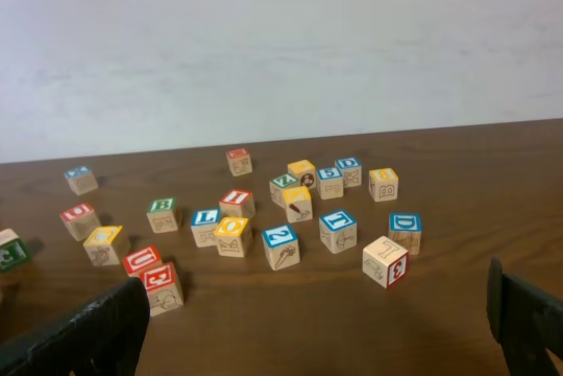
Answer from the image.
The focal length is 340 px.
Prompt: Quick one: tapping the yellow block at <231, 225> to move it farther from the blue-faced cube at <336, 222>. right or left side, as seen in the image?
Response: Right

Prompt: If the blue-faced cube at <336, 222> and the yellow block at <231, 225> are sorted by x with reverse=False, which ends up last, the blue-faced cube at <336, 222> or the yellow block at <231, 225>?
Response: The blue-faced cube

